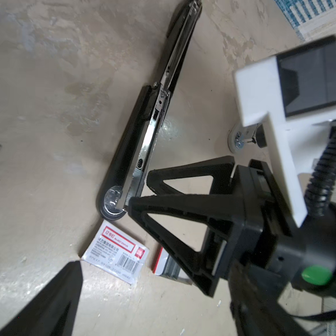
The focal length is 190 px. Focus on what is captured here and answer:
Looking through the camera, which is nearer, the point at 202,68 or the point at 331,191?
the point at 331,191

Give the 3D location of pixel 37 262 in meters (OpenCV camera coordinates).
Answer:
(-0.118, 0.079, 0.168)

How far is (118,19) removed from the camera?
215 millimetres

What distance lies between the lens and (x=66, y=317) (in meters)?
0.080

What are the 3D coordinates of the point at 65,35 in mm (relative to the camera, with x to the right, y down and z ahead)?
(-101, -122, 180)

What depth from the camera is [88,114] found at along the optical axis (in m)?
0.195

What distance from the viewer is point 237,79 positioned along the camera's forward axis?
0.343 feet

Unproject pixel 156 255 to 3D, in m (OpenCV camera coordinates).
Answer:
(-0.017, 0.103, 0.249)

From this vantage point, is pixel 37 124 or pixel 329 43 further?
pixel 37 124

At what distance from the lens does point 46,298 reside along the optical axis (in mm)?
68

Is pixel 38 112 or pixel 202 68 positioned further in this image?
pixel 202 68

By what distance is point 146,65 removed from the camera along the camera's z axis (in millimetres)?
237

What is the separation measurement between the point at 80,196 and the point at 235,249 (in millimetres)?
149

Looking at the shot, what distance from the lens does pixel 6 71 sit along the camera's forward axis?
0.152 meters

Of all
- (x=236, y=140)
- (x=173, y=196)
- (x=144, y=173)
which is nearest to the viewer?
(x=173, y=196)

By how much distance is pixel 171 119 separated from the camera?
0.263 metres

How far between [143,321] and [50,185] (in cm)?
18.9

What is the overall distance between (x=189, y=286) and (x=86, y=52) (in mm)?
308

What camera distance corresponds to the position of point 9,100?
0.154m

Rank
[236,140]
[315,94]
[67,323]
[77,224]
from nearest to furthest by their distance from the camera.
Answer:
1. [67,323]
2. [315,94]
3. [77,224]
4. [236,140]

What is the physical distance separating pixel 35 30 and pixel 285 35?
552 mm

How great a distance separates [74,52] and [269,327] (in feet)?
0.767

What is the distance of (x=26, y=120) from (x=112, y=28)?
134 millimetres
